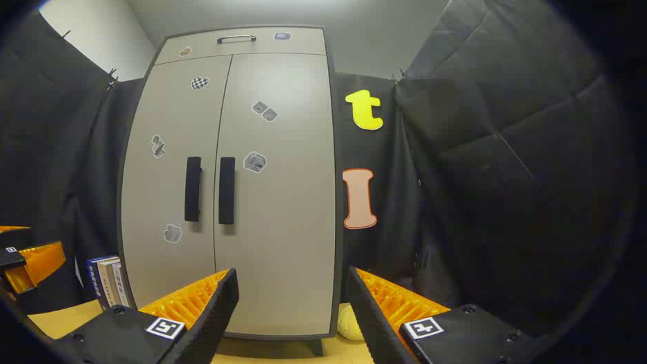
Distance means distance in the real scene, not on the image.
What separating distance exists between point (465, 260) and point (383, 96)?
3.248ft

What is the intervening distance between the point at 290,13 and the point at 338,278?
45.90 inches

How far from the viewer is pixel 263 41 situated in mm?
484

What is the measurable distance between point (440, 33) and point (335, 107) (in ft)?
2.511

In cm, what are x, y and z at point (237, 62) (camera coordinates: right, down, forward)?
(-20.8, -34.7, 46.0)

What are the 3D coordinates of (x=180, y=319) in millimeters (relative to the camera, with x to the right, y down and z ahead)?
(-63, 75, 69)

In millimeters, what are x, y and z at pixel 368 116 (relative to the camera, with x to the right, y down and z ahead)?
(232, -365, 1055)

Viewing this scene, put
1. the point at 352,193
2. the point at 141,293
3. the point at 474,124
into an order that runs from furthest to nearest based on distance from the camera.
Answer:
1. the point at 352,193
2. the point at 474,124
3. the point at 141,293

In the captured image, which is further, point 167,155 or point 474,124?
point 474,124

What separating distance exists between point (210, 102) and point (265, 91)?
0.431 ft

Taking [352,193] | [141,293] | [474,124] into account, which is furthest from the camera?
[352,193]

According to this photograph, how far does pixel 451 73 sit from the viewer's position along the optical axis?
2.201 feet

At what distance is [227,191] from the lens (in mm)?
387

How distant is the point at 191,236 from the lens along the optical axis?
39.1 centimetres

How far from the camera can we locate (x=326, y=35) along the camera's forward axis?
1.715 ft

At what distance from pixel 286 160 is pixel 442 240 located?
80.9 centimetres

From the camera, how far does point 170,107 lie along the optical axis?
0.413 metres

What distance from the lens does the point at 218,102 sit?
0.436 m

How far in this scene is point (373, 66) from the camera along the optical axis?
1.164 metres

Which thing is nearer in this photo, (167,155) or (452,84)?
(167,155)

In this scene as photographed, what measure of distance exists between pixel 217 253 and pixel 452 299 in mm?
970

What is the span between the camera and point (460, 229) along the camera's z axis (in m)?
0.764
